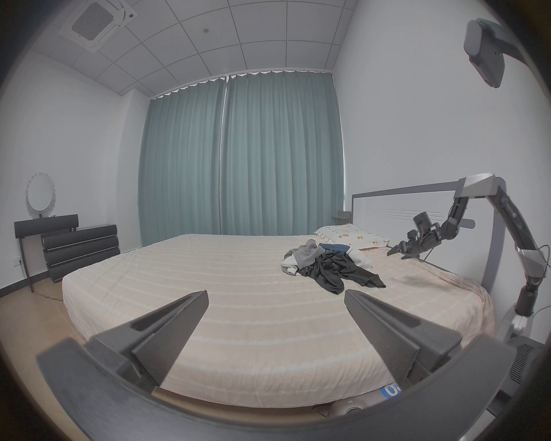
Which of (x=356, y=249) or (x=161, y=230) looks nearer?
(x=356, y=249)

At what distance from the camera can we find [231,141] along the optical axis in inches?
74.31

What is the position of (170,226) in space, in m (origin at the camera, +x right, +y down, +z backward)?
(-1.658, 0.101, -2.063)

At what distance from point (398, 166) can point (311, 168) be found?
1.167 metres

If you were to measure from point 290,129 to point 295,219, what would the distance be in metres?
1.229

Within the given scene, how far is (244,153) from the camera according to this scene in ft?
6.235

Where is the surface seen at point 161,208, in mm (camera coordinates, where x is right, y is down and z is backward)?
(-1828, -189, -2039)

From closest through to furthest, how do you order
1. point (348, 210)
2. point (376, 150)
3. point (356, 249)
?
point (356, 249) → point (376, 150) → point (348, 210)

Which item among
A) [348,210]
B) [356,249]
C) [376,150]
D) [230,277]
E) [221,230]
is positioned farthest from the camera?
[221,230]

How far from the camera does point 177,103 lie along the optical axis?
1843 millimetres

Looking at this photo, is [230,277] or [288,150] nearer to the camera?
[230,277]

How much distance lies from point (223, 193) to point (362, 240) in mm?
1732

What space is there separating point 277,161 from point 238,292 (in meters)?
1.730

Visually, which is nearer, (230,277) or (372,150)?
(230,277)

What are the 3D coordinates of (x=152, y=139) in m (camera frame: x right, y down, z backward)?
(-2.113, -1.390, -1.917)

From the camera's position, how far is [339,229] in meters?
1.388

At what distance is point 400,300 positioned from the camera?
0.393 m

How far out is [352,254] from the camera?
70.7 centimetres

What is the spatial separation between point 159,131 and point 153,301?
280.0 centimetres

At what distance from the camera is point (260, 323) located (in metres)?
0.376

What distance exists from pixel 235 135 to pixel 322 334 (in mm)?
2250

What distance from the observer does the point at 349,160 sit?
1.649m

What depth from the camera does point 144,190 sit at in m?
2.015
